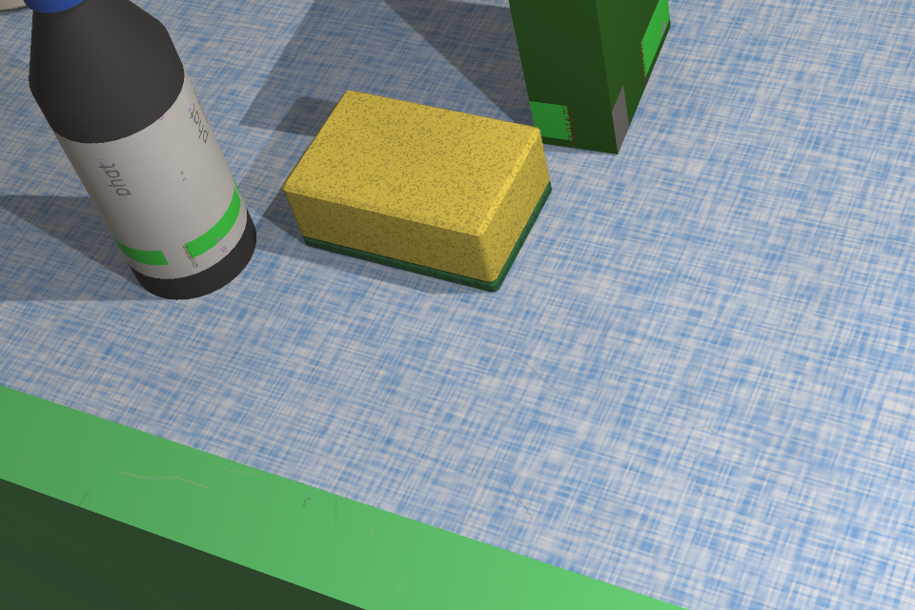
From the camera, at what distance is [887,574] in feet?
1.663

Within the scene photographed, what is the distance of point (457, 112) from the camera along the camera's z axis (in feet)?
2.068

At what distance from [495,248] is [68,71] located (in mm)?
181

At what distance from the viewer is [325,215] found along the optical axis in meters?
0.625

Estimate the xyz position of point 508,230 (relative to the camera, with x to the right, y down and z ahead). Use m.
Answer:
(0.021, -0.031, 0.610)

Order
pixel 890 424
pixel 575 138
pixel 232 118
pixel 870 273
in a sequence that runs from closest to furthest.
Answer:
pixel 890 424 < pixel 870 273 < pixel 575 138 < pixel 232 118

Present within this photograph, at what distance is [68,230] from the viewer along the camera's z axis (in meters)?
0.688

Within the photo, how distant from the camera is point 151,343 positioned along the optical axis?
0.635 m

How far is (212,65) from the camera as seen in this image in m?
0.742

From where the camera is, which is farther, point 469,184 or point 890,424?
point 469,184

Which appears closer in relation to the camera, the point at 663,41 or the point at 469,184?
the point at 469,184

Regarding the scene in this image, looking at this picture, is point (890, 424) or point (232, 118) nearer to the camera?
point (890, 424)

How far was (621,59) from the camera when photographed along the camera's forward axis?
63.1cm

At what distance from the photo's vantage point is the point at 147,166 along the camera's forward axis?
0.584 metres

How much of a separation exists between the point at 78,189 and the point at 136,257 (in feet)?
0.306

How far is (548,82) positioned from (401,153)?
71 millimetres

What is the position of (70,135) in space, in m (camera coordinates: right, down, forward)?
(-0.151, -0.066, 0.572)

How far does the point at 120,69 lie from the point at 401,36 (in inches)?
8.11

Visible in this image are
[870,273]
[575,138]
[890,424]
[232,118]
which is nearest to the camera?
[890,424]

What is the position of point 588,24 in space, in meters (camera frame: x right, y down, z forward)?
(0.053, -0.114, 0.594)

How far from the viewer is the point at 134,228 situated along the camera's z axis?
61.1 centimetres

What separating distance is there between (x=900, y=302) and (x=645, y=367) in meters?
0.103

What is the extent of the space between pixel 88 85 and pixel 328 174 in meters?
0.113
